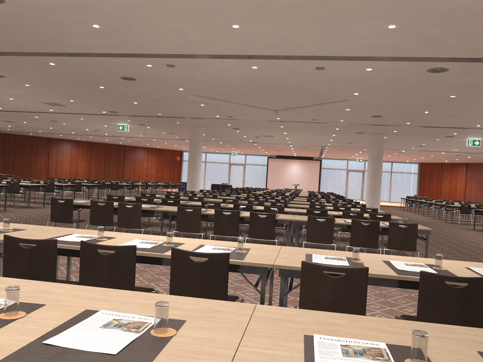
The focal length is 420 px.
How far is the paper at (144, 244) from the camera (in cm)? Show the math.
Endpoints: (118, 245), (163, 242)
True size ≈ 39.9 cm
Apparent size = √((163 - 118)² + (245 - 242)²) = 45 px
Distance from the camera = focal length · true size / apparent size = 420 · 39.9 / 45 = 372.4 cm
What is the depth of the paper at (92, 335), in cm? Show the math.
Endpoints: (42, 342), (154, 318)
True size ≈ 44.8 cm
Apparent size = √((154 - 42)² + (342 - 318)²) = 115 px
Distance from the camera = focal length · true size / apparent size = 420 · 44.8 / 115 = 163.6 cm
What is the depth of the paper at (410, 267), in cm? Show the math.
Endpoints: (389, 260), (436, 272)
True size ≈ 39.4 cm
Apparent size = √((436 - 389)² + (272 - 260)²) = 49 px
Distance from the camera = focal length · true size / apparent size = 420 · 39.4 / 49 = 337.7 cm
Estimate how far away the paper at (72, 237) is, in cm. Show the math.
Endpoints: (53, 238), (96, 236)
True size ≈ 39.3 cm
Apparent size = √((96 - 53)² + (238 - 236)²) = 43 px
Distance from the camera = focal length · true size / apparent size = 420 · 39.3 / 43 = 383.9 cm
